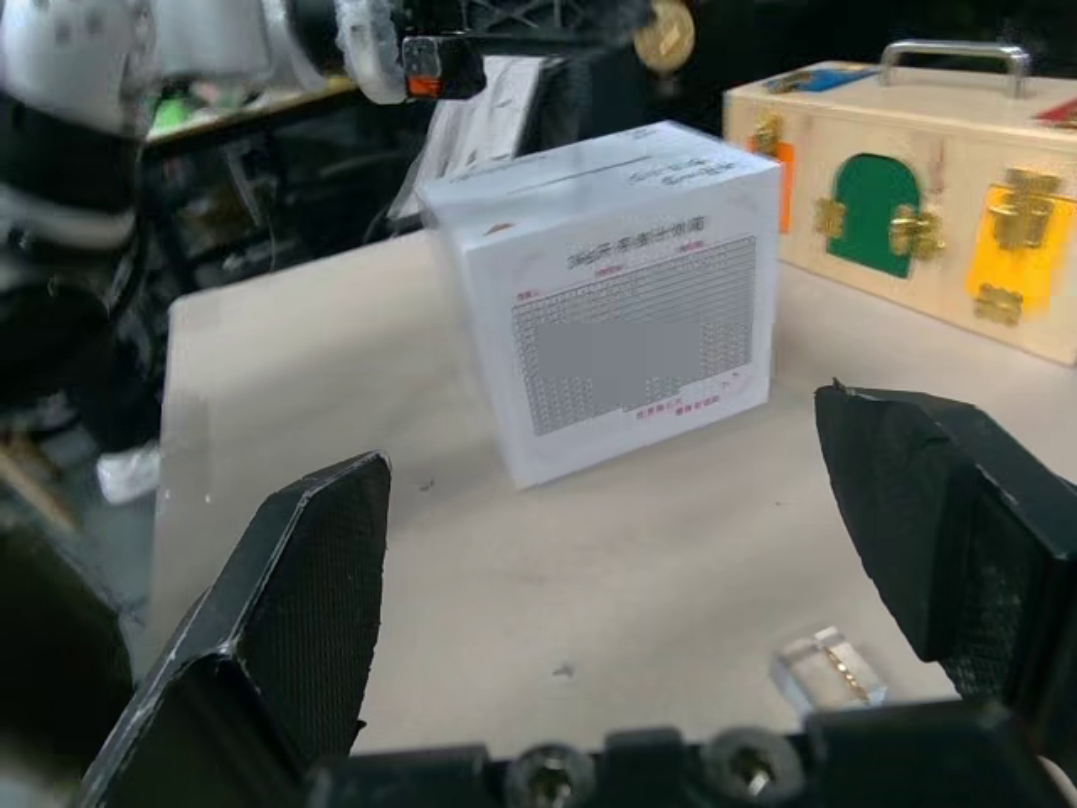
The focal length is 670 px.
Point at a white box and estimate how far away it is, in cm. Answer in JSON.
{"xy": [615, 260], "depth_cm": 31.9}
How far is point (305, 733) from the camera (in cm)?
6.7
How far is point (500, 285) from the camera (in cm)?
31.2
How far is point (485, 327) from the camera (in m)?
0.32
